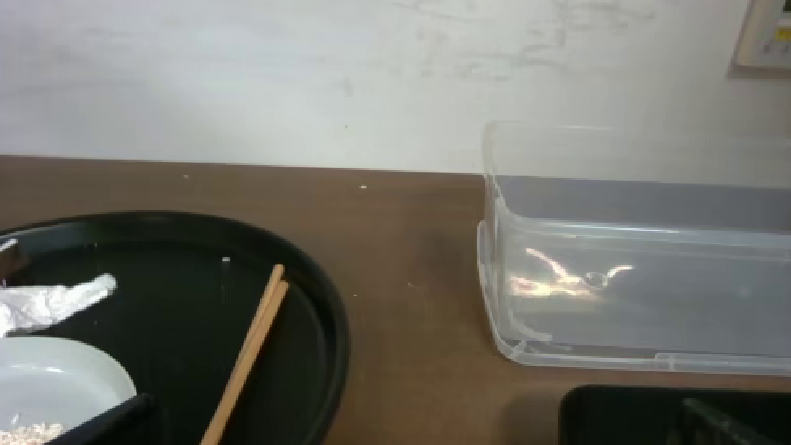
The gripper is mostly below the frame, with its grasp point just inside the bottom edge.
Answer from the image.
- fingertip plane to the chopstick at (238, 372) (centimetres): 17.2
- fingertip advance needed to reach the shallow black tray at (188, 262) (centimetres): 30.7
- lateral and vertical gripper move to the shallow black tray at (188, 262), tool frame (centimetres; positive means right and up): -18.9, -13.1
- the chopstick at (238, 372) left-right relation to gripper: left
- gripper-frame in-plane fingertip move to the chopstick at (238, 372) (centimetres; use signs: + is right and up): -10.5, -13.2
